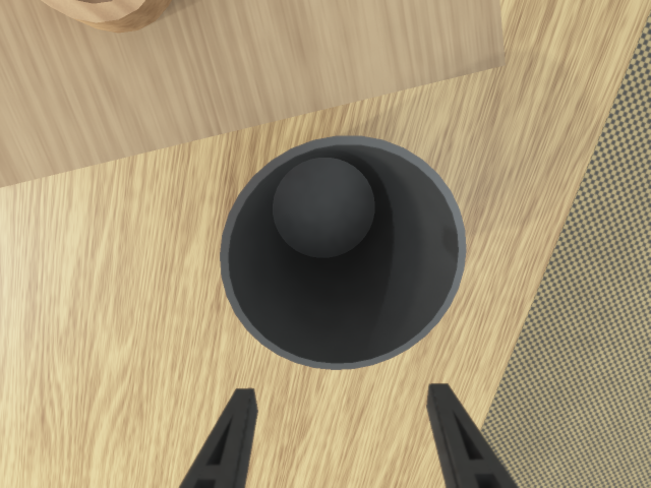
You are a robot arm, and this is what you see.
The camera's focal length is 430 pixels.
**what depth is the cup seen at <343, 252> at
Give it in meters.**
About 0.251 m

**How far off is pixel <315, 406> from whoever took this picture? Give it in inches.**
About 11.3 in

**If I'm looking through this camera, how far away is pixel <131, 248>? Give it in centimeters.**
About 24.3 cm

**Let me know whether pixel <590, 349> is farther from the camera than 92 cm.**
Yes

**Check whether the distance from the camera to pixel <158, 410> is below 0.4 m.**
Yes

